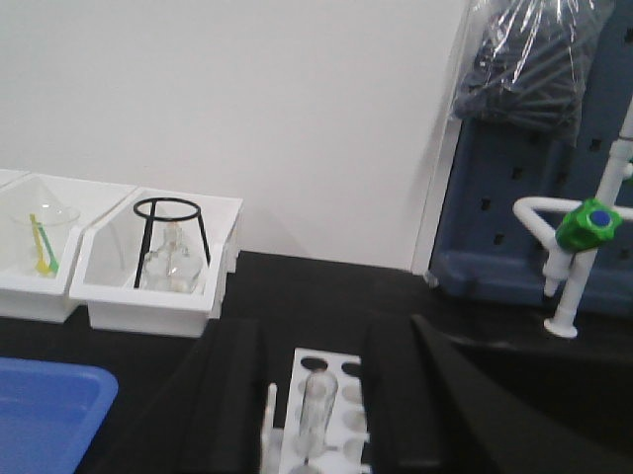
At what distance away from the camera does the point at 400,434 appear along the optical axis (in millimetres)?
77

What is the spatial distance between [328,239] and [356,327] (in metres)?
0.21

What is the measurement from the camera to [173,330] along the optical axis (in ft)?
1.88

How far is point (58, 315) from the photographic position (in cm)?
57.0

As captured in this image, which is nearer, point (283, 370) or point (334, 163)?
point (283, 370)

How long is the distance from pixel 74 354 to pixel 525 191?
655 millimetres

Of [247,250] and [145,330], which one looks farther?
[247,250]

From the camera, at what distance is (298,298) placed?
2.292 feet

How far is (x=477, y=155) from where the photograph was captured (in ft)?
2.45

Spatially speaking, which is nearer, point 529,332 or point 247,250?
point 529,332

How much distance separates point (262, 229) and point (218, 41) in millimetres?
300

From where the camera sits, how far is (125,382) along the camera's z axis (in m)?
0.50

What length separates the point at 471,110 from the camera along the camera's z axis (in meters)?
0.66

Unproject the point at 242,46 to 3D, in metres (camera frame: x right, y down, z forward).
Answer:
(-0.106, -0.258, 0.723)

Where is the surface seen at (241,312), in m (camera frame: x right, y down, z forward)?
(-0.097, 0.119, 0.648)

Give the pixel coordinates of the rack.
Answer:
(333,409)

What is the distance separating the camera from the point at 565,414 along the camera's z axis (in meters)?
0.64

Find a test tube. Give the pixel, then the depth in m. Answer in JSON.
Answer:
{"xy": [314, 405], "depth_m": 0.329}

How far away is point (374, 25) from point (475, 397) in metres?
0.71
